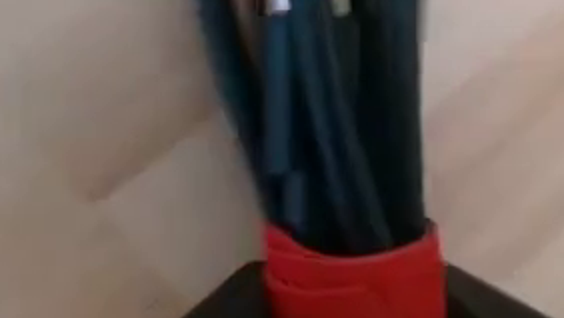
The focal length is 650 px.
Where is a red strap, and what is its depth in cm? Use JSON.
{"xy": [357, 307], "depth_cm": 7.9}
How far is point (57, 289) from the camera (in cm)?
8.9
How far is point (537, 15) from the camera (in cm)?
10.0
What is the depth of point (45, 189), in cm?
8.6
